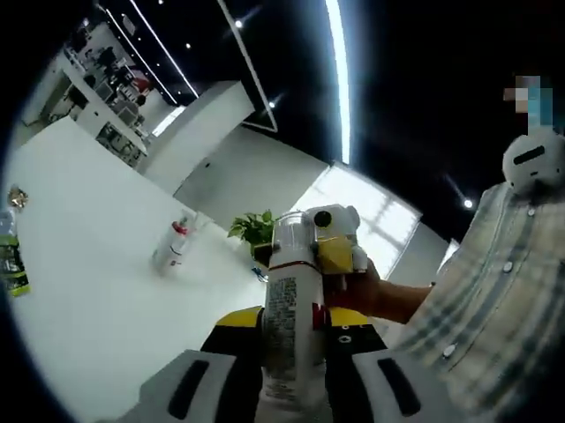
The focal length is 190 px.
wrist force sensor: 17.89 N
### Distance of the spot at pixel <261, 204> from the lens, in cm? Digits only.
296.7

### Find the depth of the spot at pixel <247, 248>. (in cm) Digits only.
124.1

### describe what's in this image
A gripper with yellow and black parts holds a white bottle near a white table, with a person in a plaid shirt on the right and an office area behind.

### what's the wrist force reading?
The wrist force sensor reads 17.89 N.

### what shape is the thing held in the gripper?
Tall cylinder

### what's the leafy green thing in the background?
A plant

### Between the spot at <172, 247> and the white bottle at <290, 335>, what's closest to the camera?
white bottle

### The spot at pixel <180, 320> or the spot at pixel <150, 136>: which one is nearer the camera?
spot at pixel <180, 320>

